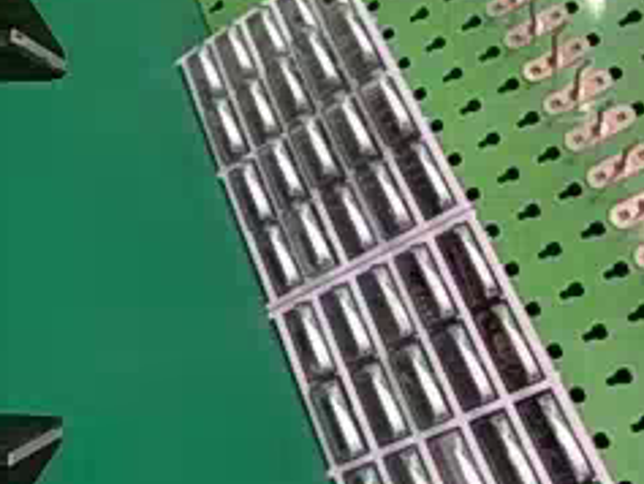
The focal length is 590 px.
Q1. I'd like the distance from the camera to the point at 142,61. [centimetres] Number only.
A1. 63.3

Q2. Quick one: how much further out is the point at 482,74 than the point at 408,452 in centimetres? Number only.
A2. 19.8

Q3. Compare the depth of the point at 612,99 and the point at 324,403; which is closer to the camera?
A3. point at 324,403

